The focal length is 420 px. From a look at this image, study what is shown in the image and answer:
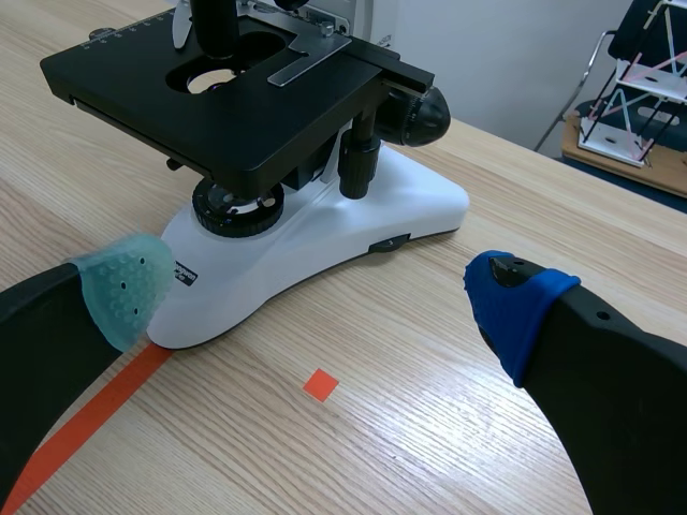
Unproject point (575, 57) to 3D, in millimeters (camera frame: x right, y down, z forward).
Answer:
(642, -565, 1182)

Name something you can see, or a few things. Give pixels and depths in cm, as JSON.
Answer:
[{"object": "stage", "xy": [230, 90], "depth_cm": 20.6}]

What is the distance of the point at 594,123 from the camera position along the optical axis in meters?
1.039

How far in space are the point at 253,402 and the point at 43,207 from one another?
0.907 ft

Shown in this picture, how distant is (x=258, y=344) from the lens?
32.1 centimetres

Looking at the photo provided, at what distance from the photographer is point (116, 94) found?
0.197 metres

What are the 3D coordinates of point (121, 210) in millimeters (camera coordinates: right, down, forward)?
(-214, -42, 390)

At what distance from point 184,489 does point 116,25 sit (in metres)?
0.647

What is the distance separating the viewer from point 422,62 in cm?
131.2

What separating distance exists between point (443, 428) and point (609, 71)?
122.9 cm

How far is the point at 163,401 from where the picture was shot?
287 mm

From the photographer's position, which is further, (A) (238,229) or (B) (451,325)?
(B) (451,325)

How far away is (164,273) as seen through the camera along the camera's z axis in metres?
0.115

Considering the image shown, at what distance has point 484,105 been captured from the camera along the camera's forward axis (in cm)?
135.4

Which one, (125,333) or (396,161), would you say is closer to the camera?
(125,333)

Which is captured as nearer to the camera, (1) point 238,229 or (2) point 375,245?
(1) point 238,229

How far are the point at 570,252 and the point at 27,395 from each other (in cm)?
44.1

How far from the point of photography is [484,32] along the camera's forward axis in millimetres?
1193
